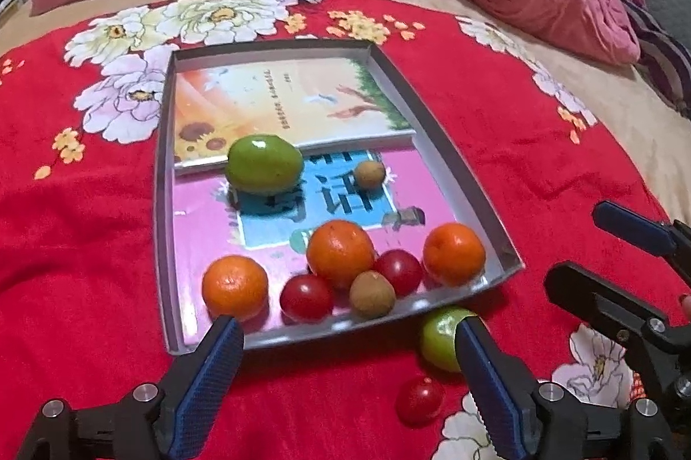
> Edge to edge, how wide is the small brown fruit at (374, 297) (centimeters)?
2.4 cm.
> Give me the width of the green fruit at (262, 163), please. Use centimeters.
5.1 cm.
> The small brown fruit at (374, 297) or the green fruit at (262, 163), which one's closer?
The small brown fruit.
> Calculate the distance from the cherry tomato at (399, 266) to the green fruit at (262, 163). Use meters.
0.108 m.
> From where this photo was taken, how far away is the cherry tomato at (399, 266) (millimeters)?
204 mm.
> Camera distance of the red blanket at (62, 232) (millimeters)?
198 mm.
